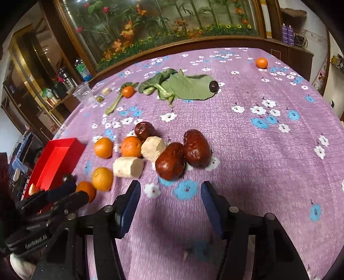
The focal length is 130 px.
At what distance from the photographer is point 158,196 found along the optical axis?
141mm

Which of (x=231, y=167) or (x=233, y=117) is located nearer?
(x=231, y=167)

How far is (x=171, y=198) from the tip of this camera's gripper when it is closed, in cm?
1.8

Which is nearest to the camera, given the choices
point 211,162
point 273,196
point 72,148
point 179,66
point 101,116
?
point 273,196

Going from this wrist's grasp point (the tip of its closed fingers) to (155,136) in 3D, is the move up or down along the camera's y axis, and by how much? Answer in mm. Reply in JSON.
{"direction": "up", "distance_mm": 51}

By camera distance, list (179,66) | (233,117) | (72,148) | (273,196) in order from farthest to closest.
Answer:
(179,66) → (72,148) → (233,117) → (273,196)

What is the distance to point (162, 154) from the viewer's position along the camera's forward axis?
0.461 feet

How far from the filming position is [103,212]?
7.0cm

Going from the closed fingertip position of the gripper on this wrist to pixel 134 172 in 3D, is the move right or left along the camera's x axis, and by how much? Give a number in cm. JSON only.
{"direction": "left", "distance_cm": 4.4}

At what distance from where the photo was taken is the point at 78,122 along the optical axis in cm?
36.2

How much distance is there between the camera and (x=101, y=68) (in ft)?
3.692

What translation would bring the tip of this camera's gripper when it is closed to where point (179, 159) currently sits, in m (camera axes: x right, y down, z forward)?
(0.008, -0.025, 0.006)

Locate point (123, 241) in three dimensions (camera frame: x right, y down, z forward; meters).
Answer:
(-0.052, 0.105, 0.115)

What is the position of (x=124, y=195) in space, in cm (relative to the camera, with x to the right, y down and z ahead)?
(-3.5, 3.5, 9.1)

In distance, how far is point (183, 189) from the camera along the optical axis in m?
0.137

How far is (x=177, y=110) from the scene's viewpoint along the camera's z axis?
8.75 inches

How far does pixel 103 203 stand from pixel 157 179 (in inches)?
3.27

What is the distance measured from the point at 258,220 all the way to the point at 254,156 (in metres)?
0.090

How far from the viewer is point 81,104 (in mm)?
439

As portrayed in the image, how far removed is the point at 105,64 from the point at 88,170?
4.626 feet

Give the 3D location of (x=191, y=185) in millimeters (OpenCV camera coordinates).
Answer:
(23, 39, 138)

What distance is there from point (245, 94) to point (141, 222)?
0.260m

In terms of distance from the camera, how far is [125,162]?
5.90 inches

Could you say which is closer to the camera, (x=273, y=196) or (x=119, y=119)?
(x=273, y=196)

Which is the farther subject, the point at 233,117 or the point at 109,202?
the point at 233,117

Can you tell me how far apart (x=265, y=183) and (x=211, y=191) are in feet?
0.229

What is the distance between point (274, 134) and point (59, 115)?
7.913ft
